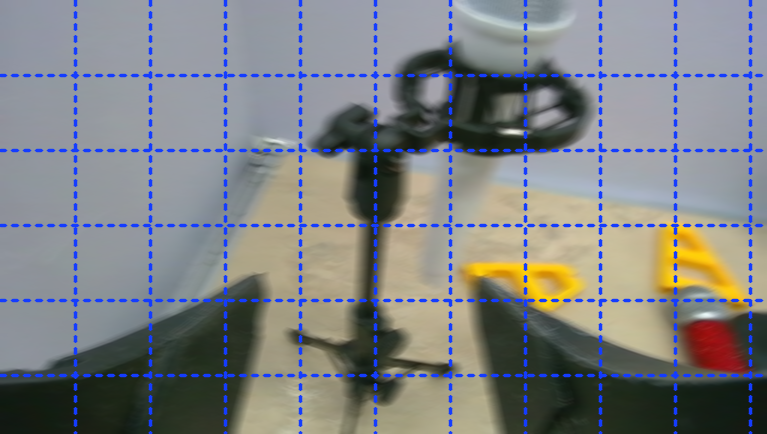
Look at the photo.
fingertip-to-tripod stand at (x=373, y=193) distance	35 mm
